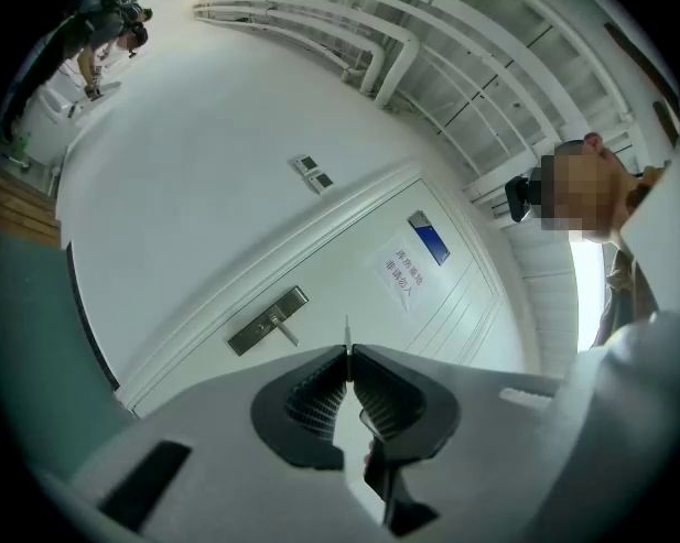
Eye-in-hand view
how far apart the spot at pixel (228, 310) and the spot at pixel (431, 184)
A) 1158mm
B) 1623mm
A
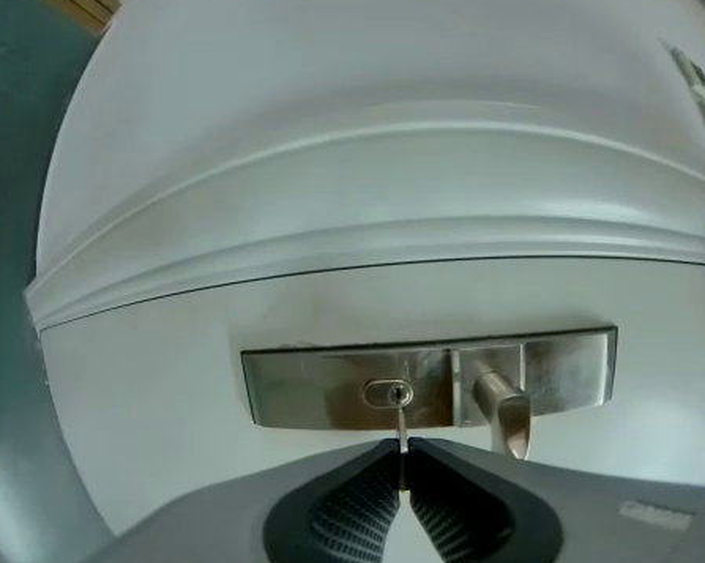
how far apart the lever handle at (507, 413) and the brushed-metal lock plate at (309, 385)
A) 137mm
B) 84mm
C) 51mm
A
